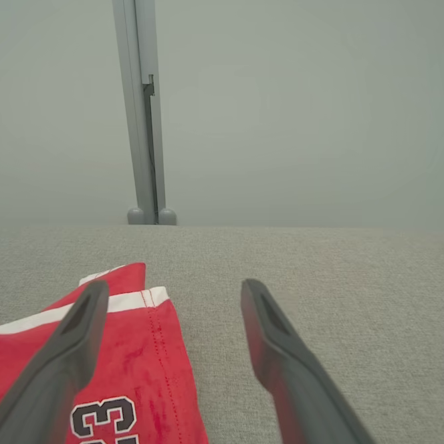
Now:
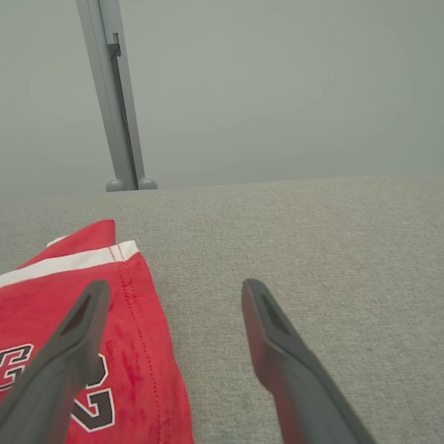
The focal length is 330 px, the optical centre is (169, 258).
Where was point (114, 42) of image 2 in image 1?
[149, 82]
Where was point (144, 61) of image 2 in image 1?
[175, 101]
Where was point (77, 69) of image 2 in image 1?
[110, 103]
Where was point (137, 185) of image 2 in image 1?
[157, 215]
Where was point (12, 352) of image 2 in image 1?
hidden
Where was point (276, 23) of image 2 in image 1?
[304, 74]
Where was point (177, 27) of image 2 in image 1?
[209, 72]
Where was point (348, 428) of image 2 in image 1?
on the gripper
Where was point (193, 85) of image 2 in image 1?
[220, 125]
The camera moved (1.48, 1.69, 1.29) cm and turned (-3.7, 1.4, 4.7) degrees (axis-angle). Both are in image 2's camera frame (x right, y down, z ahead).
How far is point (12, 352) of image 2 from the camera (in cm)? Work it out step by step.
Same point in image 1: hidden, so can't triangulate
Estimated depth ≈ 15.4 cm
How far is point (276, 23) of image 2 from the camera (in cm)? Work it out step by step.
Same point in image 1: (304, 74)
Lens distortion: too large to triangulate
Estimated depth ≈ 52.9 cm
